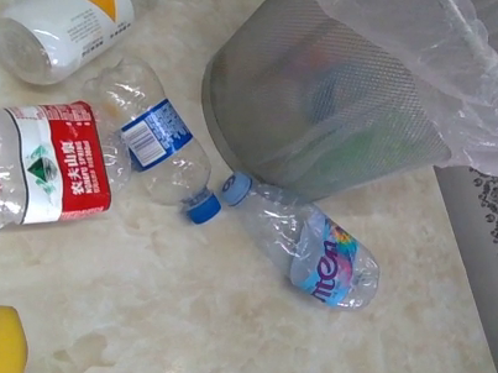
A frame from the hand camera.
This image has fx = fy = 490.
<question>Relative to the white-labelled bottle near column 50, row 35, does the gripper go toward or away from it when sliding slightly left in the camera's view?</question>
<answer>toward</answer>
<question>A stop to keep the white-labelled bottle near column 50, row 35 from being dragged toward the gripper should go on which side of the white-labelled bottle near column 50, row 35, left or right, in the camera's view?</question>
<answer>right</answer>
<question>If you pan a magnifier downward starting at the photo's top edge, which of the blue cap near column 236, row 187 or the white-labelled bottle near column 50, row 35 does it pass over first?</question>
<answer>the white-labelled bottle</answer>
